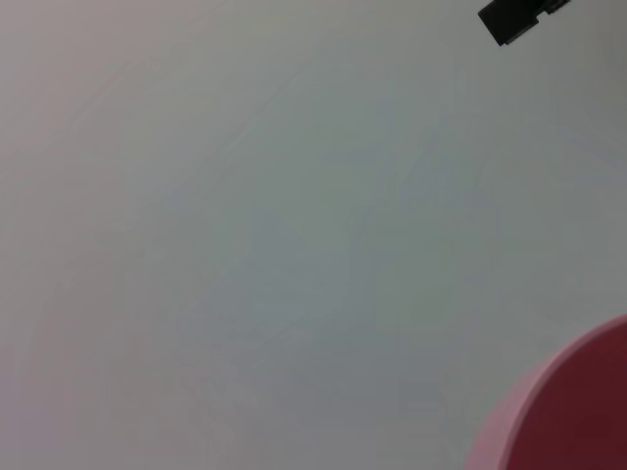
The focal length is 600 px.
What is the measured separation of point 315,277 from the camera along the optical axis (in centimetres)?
44.6

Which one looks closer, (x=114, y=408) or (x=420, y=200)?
(x=114, y=408)

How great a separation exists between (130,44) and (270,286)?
0.232 meters

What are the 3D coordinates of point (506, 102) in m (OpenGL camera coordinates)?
(0.187, 0.128, -0.566)

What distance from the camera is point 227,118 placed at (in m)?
0.484

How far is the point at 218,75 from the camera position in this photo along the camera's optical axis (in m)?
0.498

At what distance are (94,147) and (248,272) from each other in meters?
0.148

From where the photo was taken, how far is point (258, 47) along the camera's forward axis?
1.703ft

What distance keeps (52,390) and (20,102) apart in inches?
8.74

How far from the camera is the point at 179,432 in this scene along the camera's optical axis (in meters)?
0.378

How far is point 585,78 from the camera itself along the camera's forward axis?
0.603 metres

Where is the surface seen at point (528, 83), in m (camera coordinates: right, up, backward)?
(0.214, 0.149, -0.583)

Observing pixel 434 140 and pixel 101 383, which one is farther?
pixel 434 140

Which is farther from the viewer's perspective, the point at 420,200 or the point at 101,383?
the point at 420,200

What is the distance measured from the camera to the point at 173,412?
0.383 m

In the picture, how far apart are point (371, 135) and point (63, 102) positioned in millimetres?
247

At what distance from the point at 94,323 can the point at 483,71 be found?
41.7cm

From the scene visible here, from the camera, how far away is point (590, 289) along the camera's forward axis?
0.516m

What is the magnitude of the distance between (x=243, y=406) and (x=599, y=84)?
476 millimetres

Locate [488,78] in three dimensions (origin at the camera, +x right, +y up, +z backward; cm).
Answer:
(17.3, 15.1, -57.2)

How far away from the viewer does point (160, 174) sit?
0.450 m
